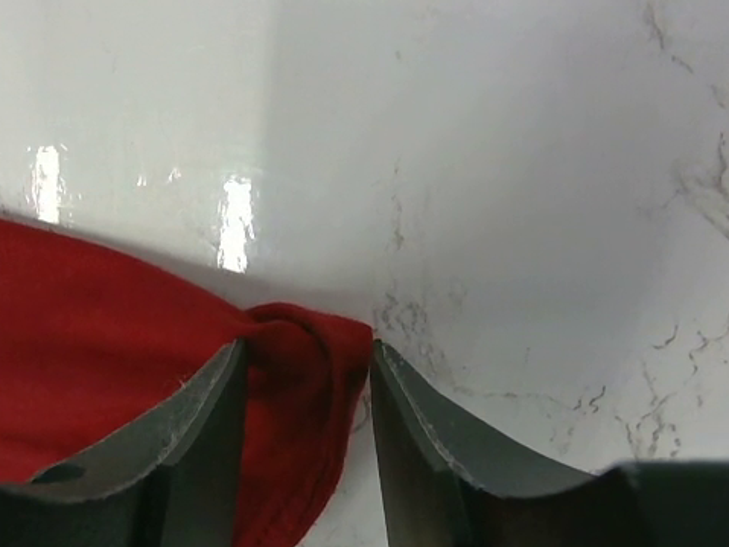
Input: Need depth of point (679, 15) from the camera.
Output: Looks like 5.1 inches.
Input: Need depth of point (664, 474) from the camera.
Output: Looks like 1.4 inches.
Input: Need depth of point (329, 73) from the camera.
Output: Looks like 5.8 inches.
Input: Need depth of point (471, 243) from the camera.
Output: Looks like 5.9 inches.
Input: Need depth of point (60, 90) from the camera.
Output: Looks like 6.5 inches.
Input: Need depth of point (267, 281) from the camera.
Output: Looks like 6.5 inches.
